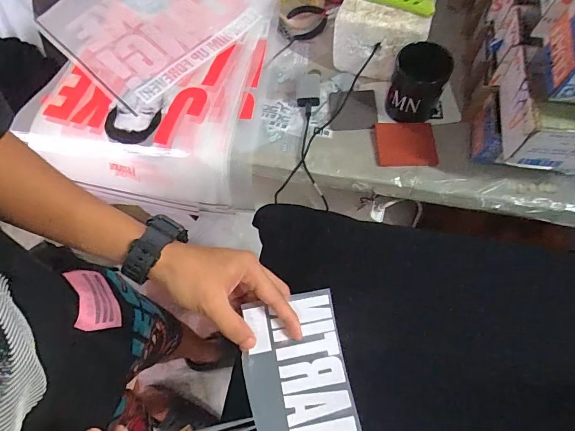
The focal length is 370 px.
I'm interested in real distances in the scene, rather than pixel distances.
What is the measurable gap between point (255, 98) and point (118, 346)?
0.442 meters

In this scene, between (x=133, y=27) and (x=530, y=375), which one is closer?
(x=530, y=375)

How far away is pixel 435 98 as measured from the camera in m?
0.555

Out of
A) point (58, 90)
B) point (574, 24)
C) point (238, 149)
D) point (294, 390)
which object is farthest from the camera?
point (58, 90)

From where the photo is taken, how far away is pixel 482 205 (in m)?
0.565

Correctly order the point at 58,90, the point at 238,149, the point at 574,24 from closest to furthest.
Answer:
1. the point at 574,24
2. the point at 238,149
3. the point at 58,90

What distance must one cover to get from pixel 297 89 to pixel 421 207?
0.304 metres

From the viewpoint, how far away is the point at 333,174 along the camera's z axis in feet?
1.921

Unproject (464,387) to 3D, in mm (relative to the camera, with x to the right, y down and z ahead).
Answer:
(203, 197, 429)

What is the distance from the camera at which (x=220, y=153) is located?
0.611 m

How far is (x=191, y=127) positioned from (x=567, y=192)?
23.24 inches

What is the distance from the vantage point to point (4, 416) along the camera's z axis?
26.3 cm

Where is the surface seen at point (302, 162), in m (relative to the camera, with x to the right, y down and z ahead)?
(0.024, -0.083, 0.589)

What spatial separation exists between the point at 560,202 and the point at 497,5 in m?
0.306

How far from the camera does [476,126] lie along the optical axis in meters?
0.561

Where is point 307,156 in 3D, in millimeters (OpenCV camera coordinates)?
(33, -95, 604)

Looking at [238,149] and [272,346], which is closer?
[272,346]

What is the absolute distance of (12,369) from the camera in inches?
10.16

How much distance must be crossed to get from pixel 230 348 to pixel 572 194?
921 mm

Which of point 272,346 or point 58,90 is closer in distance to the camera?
point 272,346

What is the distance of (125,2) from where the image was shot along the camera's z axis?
30.24 inches

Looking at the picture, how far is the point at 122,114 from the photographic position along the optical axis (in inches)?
25.47

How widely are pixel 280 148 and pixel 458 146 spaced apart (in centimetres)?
28.4
